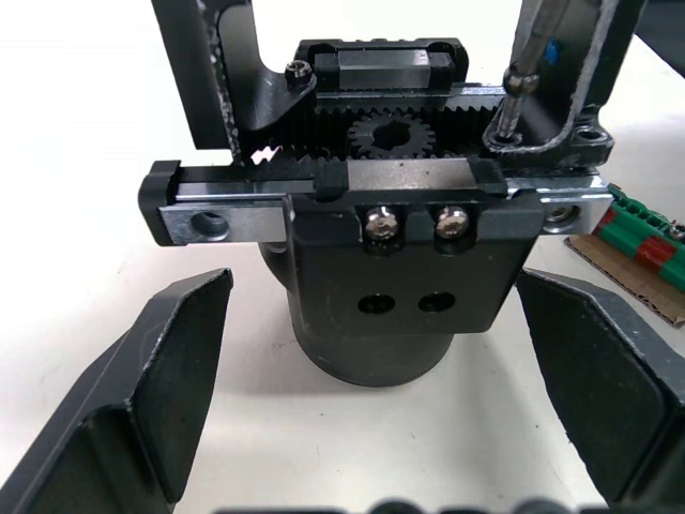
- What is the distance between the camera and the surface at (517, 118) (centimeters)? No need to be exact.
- 6 cm
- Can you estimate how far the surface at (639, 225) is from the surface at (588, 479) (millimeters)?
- 77 mm
